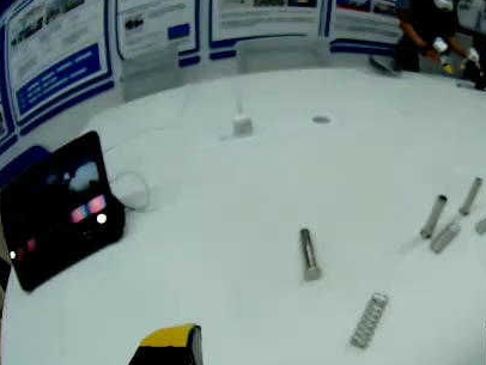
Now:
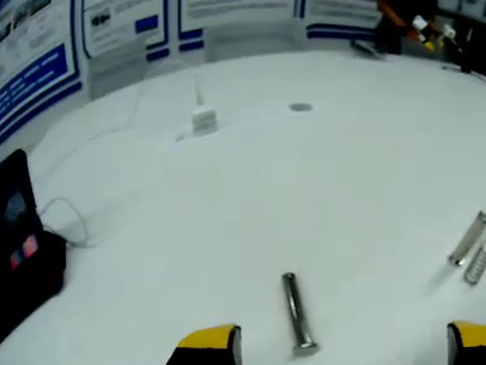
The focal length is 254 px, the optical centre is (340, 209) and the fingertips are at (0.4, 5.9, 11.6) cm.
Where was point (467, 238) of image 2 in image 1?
[432, 217]
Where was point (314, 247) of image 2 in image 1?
[324, 218]
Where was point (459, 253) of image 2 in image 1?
[427, 228]
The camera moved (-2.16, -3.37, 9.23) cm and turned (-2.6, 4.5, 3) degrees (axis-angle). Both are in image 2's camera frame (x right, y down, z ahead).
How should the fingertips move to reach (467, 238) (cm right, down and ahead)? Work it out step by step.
Same point in image 1: (432, 217)
Lens distortion: too large to triangulate
Depth by eye ~ 18.9 cm
Right of the camera ~ 10.4 cm
Down from the camera ~ 2.4 cm
From the fingertips = (right, down, depth) - fingertips = (10.4, 2.4, 18.9) - (0.4, 5.9, 11.6) = (10.0, -3.5, 7.3) cm
Between the fingers? no
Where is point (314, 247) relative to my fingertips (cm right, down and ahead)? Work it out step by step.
Same point in image 1: (324, 218)
Lens distortion: small
Without the rotation = (324, 218) rotated by (2.6, -4.5, -3) degrees = (304, 208)
Shift in y = 208 - 247 = -39 px
Pixels from centre = 208 - 209 = -1 px
Depth = (focal length * move down - pixels from centre * move ahead) / shift = (254 * (-3.37) - (-1) * 9.23) / (-39) = (-855.98 - (-9.23)) / (-39) = -846.75 / (-39) = 21.7 cm
Right of the camera = (x - centre x) * depth / focal length = (314 - 340) * 21.7 / 254 = -2.2 cm
Down from the camera = (y - centre y) * depth / focal length = (247 - 209) * 21.7 / 254 = 3.2 cm
From the fingertips = (right, down, depth) - fingertips = (-2.2, 3.2, 21.7) - (0.4, 5.9, 11.6) = (-2.6, -2.7, 10.1) cm
Between the fingers? no
